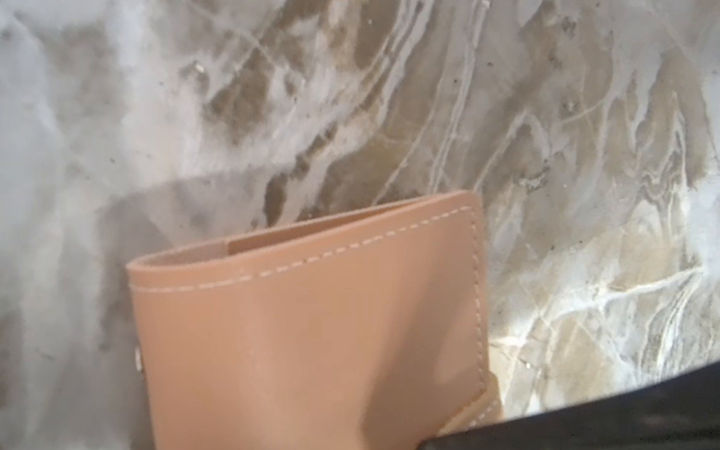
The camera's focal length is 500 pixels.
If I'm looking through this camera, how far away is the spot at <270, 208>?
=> approximately 10.0cm
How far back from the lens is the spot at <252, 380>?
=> approximately 7.7cm
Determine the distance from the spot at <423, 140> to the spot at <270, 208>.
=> approximately 4.3cm
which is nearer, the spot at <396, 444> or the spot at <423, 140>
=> the spot at <396, 444>
